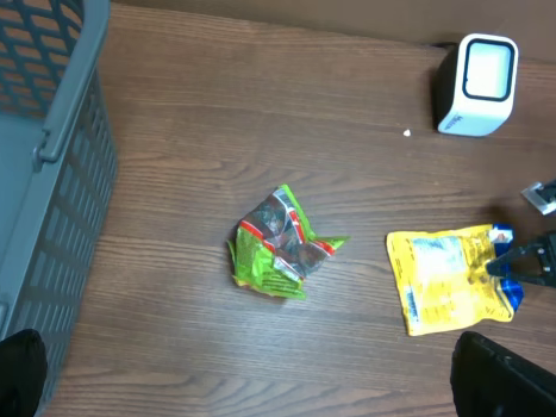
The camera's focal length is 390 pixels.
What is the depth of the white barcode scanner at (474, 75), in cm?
55.0
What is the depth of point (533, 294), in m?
0.538
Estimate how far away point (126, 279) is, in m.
0.498
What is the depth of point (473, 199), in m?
0.572
